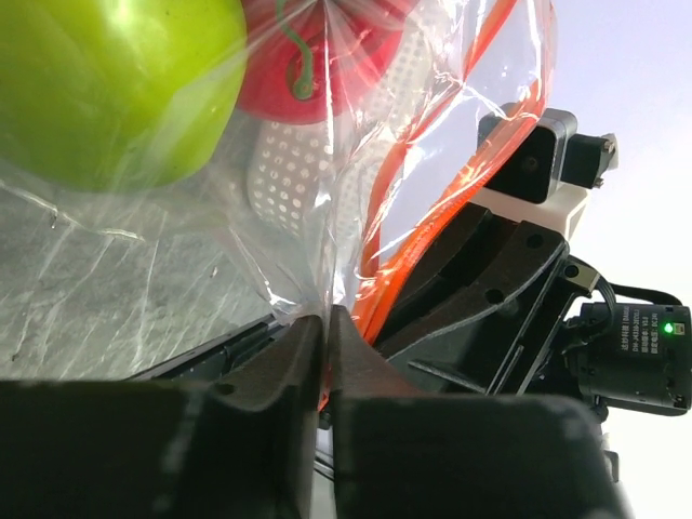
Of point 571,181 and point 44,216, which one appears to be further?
point 571,181

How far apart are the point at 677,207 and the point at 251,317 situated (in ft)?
2.392

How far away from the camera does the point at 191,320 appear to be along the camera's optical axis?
352mm

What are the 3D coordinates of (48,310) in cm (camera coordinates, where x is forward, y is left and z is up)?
(20.1, 14.2, -2.3)

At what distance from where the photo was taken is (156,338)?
1.008 ft

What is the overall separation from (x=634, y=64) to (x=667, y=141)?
14.2 cm

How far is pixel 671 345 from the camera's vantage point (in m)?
0.216

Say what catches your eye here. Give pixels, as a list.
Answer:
- green fruit [108,87]

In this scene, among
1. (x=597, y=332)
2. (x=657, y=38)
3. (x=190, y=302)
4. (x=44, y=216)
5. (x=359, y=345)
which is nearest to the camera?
(x=359, y=345)

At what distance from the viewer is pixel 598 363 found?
234 millimetres

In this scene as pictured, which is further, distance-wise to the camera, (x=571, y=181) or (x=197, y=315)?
(x=197, y=315)

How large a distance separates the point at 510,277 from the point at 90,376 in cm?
24.1

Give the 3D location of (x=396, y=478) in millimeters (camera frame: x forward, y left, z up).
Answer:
(31, -4, -16)

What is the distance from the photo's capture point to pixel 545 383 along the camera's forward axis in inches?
10.54

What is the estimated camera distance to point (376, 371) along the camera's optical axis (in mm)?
87

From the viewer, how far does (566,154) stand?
206mm

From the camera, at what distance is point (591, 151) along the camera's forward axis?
7.79 inches

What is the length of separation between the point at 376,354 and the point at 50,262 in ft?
0.562
